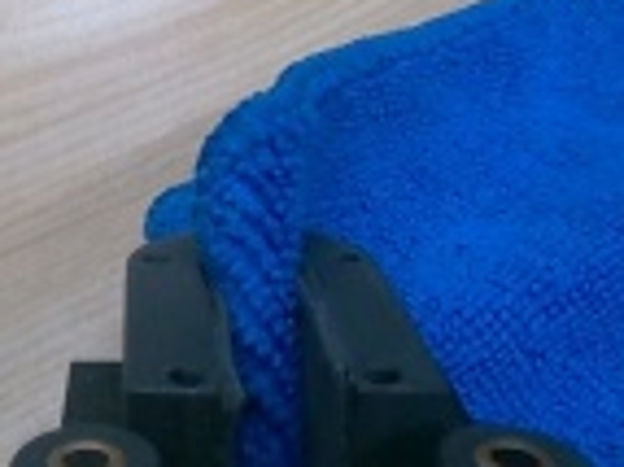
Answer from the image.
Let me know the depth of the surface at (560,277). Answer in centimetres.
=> 14.4 centimetres
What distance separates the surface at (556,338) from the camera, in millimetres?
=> 136 millimetres
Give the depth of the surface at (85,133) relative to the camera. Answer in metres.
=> 0.174 metres
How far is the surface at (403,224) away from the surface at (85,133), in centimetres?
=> 6.3 centimetres
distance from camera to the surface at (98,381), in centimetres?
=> 8.8 centimetres
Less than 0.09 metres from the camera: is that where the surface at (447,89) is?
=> no
